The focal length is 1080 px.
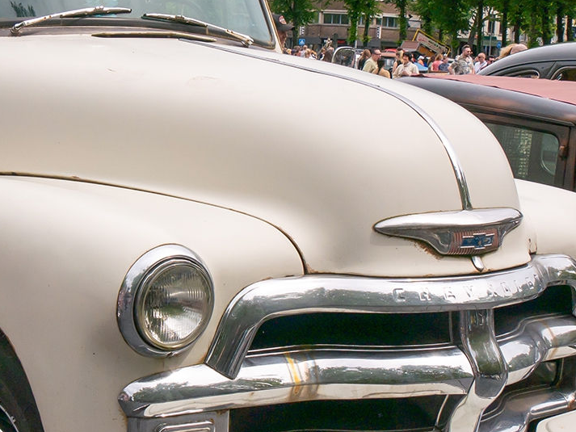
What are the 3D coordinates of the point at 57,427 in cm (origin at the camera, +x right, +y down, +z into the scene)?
(-54, 49, 249)

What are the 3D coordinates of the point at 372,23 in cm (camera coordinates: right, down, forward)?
(562, -1297, 7417)

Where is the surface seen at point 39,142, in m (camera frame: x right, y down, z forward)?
(-0.74, -0.22, 3.19)

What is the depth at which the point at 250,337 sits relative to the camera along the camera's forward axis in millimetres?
2532

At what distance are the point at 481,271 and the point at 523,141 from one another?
3030 mm

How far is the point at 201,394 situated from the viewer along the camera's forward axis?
2.44 meters

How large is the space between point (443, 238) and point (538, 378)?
0.70 metres

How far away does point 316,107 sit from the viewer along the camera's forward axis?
2.97 meters

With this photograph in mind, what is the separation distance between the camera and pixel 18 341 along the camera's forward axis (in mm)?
2594

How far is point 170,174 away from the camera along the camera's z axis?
2.98 metres

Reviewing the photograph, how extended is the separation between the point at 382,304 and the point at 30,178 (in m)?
1.13

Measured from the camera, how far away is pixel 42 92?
3.23 meters

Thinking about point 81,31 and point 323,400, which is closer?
point 323,400

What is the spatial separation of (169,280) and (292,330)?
0.44 m

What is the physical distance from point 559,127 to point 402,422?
9.97ft

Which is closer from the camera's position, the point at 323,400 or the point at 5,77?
the point at 323,400

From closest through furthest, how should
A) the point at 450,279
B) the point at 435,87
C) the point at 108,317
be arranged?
the point at 108,317
the point at 450,279
the point at 435,87

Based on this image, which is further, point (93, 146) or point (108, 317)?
point (93, 146)

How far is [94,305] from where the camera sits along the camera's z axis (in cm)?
242

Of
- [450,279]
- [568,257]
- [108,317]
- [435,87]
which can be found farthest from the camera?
[435,87]

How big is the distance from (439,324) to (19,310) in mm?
1077

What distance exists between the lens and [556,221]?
3489mm

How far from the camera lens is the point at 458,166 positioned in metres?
3.01
